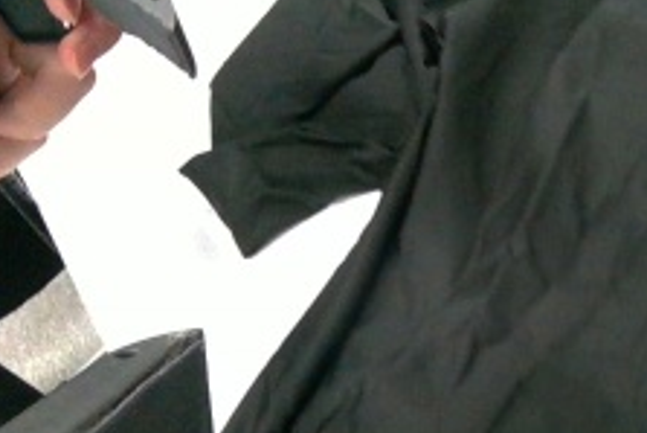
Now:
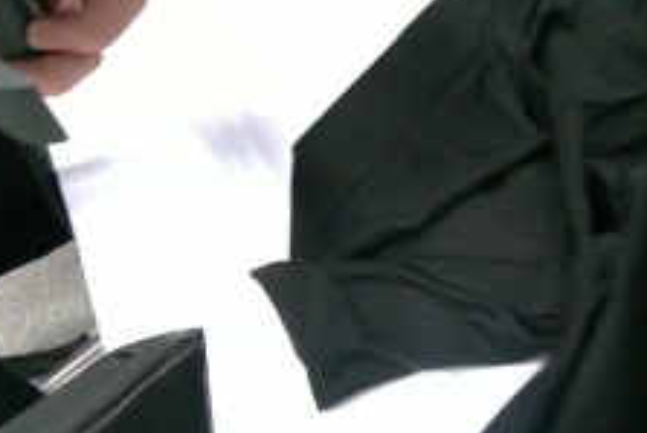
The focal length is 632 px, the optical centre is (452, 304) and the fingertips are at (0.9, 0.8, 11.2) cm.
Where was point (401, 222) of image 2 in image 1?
[297, 108]
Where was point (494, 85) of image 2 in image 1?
[364, 4]
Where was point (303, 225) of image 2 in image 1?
[221, 129]
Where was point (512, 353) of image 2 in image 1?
[382, 175]
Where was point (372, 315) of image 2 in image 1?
[275, 169]
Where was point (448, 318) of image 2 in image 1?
[333, 158]
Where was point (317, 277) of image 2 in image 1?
[231, 153]
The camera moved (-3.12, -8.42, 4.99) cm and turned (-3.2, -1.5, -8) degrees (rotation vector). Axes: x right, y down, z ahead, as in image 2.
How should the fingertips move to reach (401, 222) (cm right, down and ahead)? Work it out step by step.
Same point in image 1: (297, 108)
Lens distortion: small
Corrected for the turn = (297, 108) rotated by (3.2, 1.5, 8) degrees = (343, 51)
Parallax in y = 51 − 222 = -171 px
Pixels from centre = 51 − 304 = -253 px
Depth = (focal length × move down − pixels from centre × move ahead) / parallax = (632 × (-8.42) − (-253) × 4.99) / (-171) = (-5321.44 − (-1262.47)) / (-171) = -4058.97 / (-171) = 23.7 cm
Right of the camera = (x − centre x) × depth / focal length = (401 − 452) × 23.7 / 632 = -1.9 cm
Down from the camera = (y − centre y) × depth / focal length = (222 − 304) × 23.7 / 632 = -3.1 cm
From the fingertips = (right, down, depth) − fingertips = (-1.9, -3.1, 23.7) − (0.9, 0.8, 11.2) = (-2.8, -3.9, 12.5) cm
Would the fingertips close on that exact spot? no
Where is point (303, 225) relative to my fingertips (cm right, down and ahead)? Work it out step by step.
Same point in image 1: (221, 129)
Lens distortion: small
Corrected for the turn = (221, 129) rotated by (3.2, 1.5, 8) degrees = (265, 62)
Parallax in y = 62 − 225 = -163 px
Pixels from centre = 62 − 304 = -242 px
Depth = (focal length × move down − pixels from centre × move ahead) / parallax = (632 × (-8.42) − (-242) × 4.99) / (-163) = (-5321.44 − (-1207.58)) / (-163) = -4113.86 / (-163) = 25.2 cm
Right of the camera = (x − centre x) × depth / focal length = (303 − 452) × 25.2 / 632 = -5.9 cm
Down from the camera = (y − centre y) × depth / focal length = (225 − 304) × 25.2 / 632 = -3.1 cm
From the fingertips = (right, down, depth) − fingertips = (-5.9, -3.1, 25.2) − (0.9, 0.8, 11.2) = (-6.8, -3.9, 14.0) cm
Would the fingertips close on that exact spot? no
